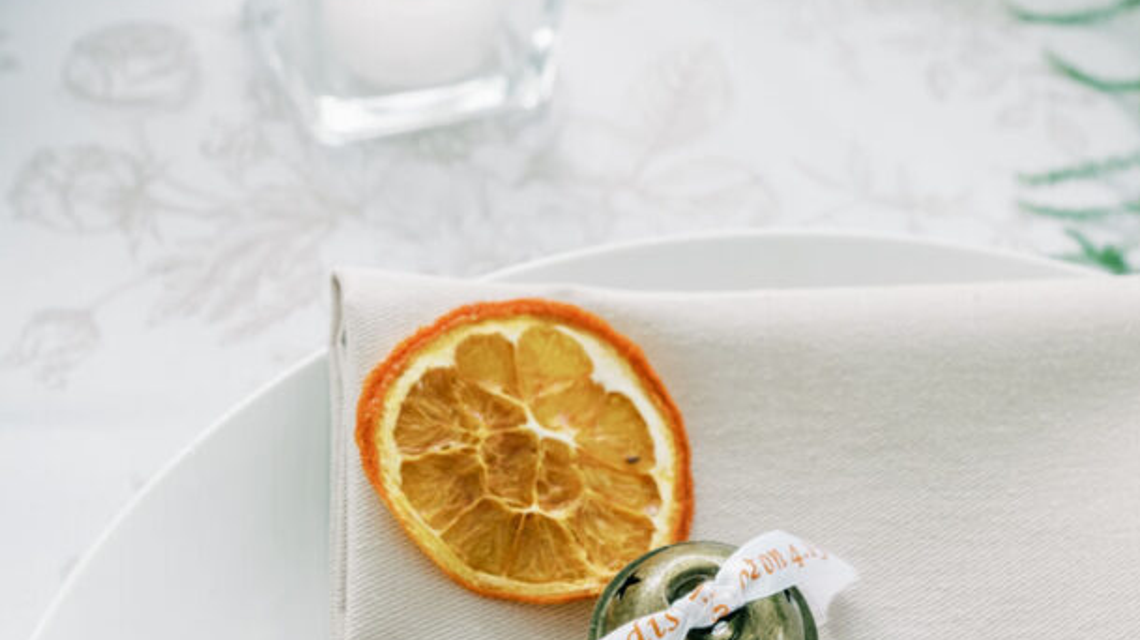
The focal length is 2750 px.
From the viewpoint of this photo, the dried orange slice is 50.0 cm away.
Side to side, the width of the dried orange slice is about 6.4 cm.
